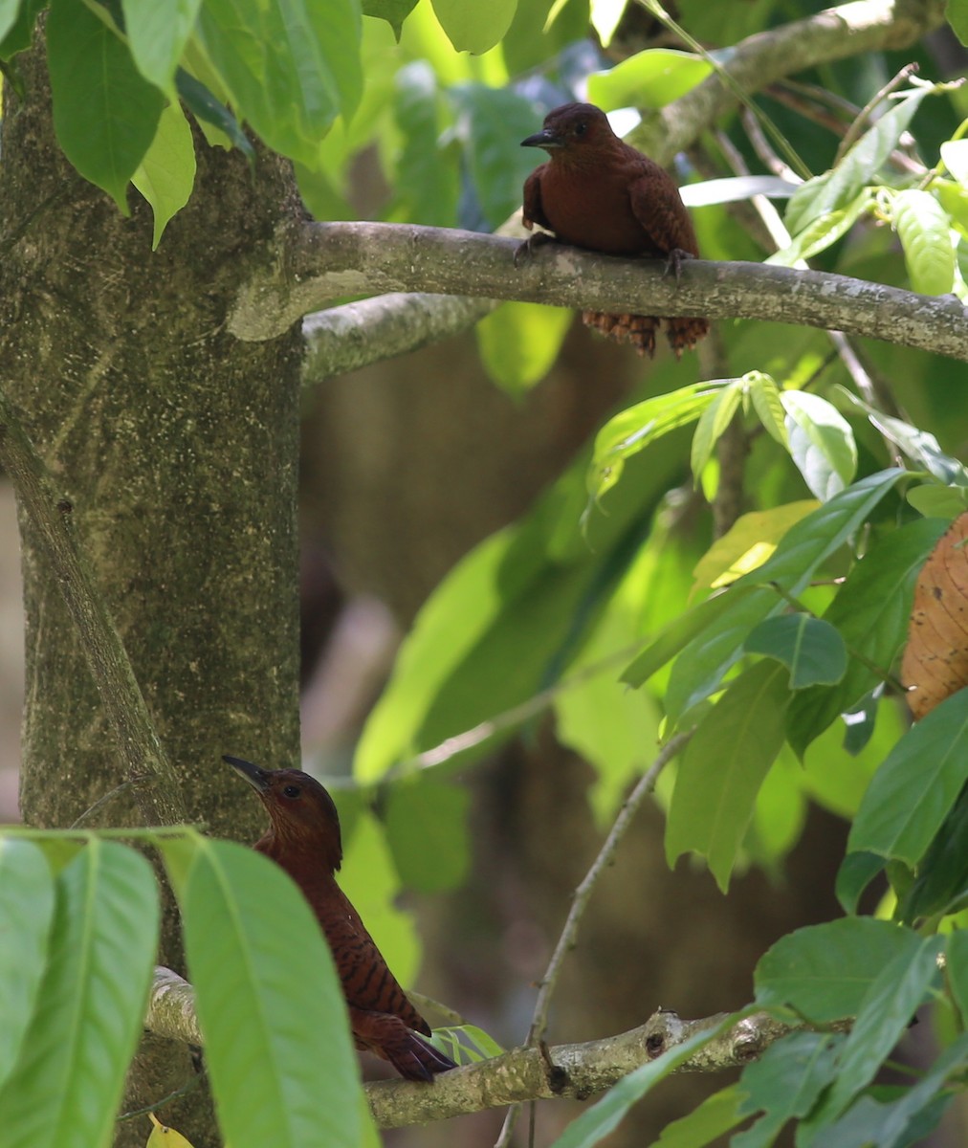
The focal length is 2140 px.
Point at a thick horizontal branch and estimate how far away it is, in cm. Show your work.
Pixel: (517, 1063)
Edges: (144, 1022), (788, 1031)
Apparent size = sqrt((788 - 144)^2 + (1031 - 1022)^2) = 644 px
Physical size ≈ 36.8 cm
Distance from the camera = focal length * physical size / apparent size = 2140 * 36.8 / 644 = 122.3 cm
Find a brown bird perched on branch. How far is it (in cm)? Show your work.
Pixel: (340, 919)
Edges: (248, 761), (418, 1078)
Apparent size = sqrt((418 - 248)^2 + (1078 - 761)^2) = 360 px
Physical size ≈ 24.7 cm
Distance from the camera = focal length * physical size / apparent size = 2140 * 24.7 / 360 = 146.8 cm
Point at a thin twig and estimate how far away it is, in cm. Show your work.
Pixel: (594, 879)
Edges: (527, 1043), (688, 730)
Apparent size = sqrt((688 - 527)^2 + (1043 - 730)^2) = 352 px
Physical size ≈ 24.4 cm
Distance from the camera = focal length * physical size / apparent size = 2140 * 24.4 / 352 = 148.3 cm
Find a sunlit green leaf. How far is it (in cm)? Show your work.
Pixel: (867, 625)
Edges: (801, 756), (922, 518)
Apparent size = sqrt((922 - 801)^2 + (756 - 518)^2) = 267 px
Physical size ≈ 16.6 cm
Distance from the camera = focal length * physical size / apparent size = 2140 * 16.6 / 267 = 133.0 cm
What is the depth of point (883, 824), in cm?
120.4
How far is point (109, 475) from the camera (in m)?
1.471
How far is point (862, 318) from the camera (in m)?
1.286
